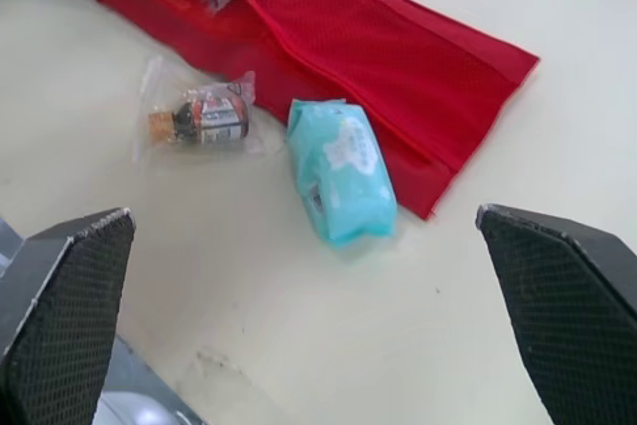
Prompt: Does the teal packet at <344, 180> measure wider than 3 cm across?
Response: Yes

Prompt: Tell which is farther away: the red pouch at <287, 13> or the teal packet at <344, 180>.
Response: The red pouch

Prompt: Okay, and how long is the teal packet at <344, 180>? (Unit: cm) No need to be exact.
Response: 8 cm

Prompt: Give me the direct distance from the teal packet at <344, 180> to the red pouch at <287, 13>. (Unit: cm) No need to be exact.
Response: 17 cm

